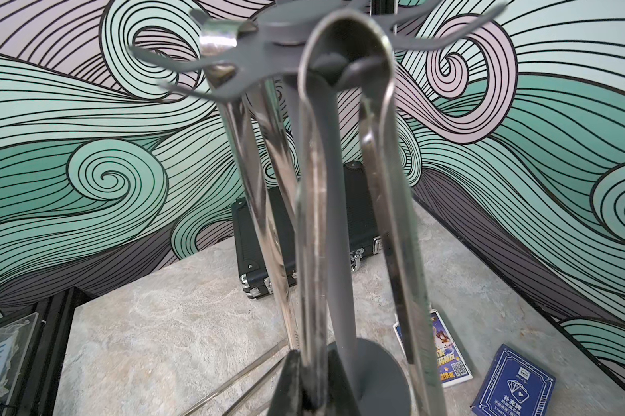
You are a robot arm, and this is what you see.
Input: I'm the arm. In my wrist camera, how far is the blue box located at <511, 401> above or below where I'm pointing? Use cm. Number only. Count down as positive.
Output: 25.3
